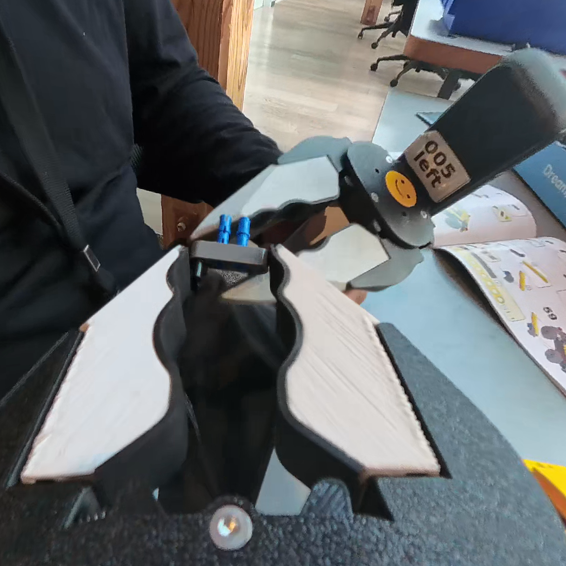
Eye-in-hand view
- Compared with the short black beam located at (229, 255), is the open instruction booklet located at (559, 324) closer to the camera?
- No
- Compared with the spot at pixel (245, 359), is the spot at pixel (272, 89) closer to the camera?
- No
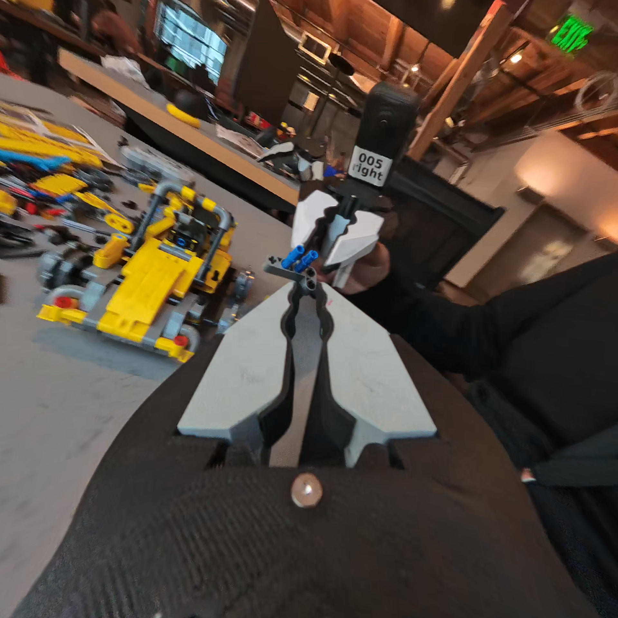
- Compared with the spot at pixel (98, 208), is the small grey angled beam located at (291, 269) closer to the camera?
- Yes
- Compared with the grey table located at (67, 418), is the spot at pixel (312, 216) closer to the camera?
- No
